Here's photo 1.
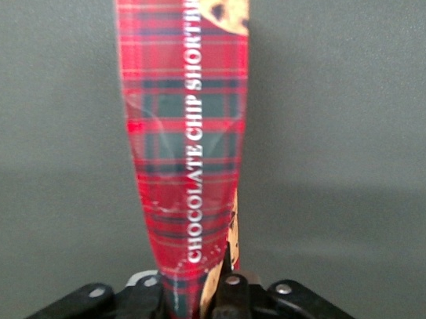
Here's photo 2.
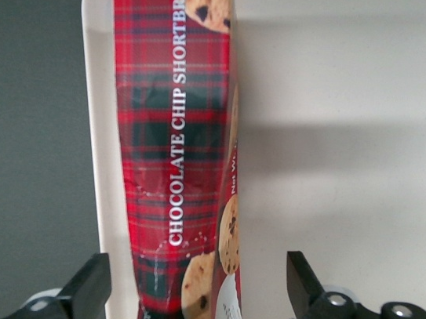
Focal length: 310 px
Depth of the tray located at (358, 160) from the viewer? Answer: 18.6 cm
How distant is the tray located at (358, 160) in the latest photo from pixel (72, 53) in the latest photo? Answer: 18.9 cm
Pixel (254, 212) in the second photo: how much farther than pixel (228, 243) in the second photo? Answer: 3.3 cm
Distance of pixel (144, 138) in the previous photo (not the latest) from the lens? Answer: 9.1 cm
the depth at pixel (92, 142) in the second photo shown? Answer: 19.5 cm
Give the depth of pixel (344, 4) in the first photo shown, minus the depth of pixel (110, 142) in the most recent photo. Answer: -2.9 cm
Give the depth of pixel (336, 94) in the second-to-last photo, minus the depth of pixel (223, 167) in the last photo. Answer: 7.6 cm
